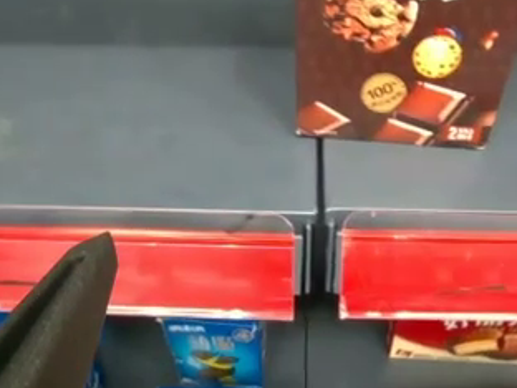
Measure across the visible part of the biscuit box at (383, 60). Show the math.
Physical size ≈ 9.2 cm
Opposite edges: (295, 60), (514, 60)
Size in the image = 514 - 295 = 219 px
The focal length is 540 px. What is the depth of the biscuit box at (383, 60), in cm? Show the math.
Depth = focal length · physical size / size in the image = 540 · 9.2 / 219 = 22.7 cm
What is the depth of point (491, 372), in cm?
55.4
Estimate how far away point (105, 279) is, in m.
0.115
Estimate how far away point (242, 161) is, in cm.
25.2
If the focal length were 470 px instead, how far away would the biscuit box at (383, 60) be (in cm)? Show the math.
Depth = focal length · physical size / size in the image = 470 · 9.2 / 219 = 19.7 cm
